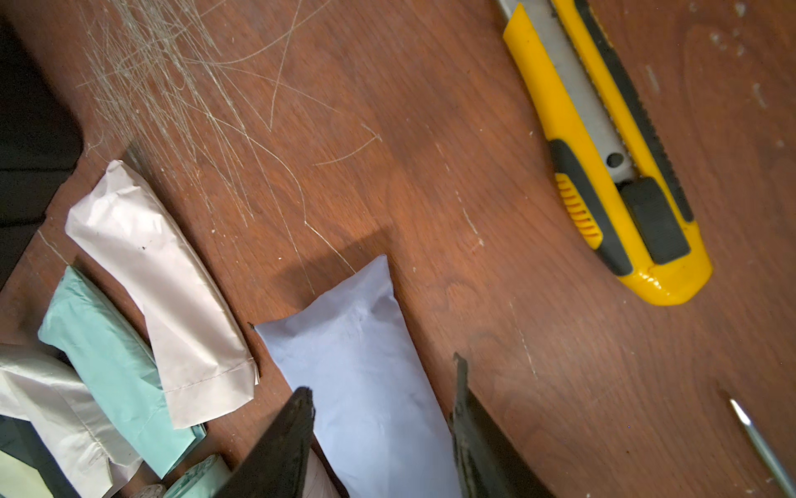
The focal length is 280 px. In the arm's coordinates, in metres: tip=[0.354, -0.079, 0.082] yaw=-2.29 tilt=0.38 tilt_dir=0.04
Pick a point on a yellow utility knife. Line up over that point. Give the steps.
Yellow utility knife: pixel (623, 196)
Where the gripper would land: (422, 311)
Error right in the picture ≈ 0.081 m
Error up in the picture ≈ 0.066 m
Picture right, in the arm's axes = (cos(yaw), sin(yaw)) = (cos(-2.29), sin(-2.29)) = (-0.659, -0.752)
Picture up, in the arm's axes = (-sin(yaw), cos(yaw)) = (0.752, -0.659)
Move = error right * picture right + error up * picture up = 0.081 * (-0.659, -0.752) + 0.066 * (0.752, -0.659) = (-0.004, -0.104) m
Goal = tip + move = (0.354, -0.079) + (-0.004, -0.104) = (0.350, -0.183) m
Distance to move = sqrt((-0.004)^2 + (-0.104)^2) = 0.104 m
Lined up already (within 0.02 m)? 0.104 >= 0.02, so no
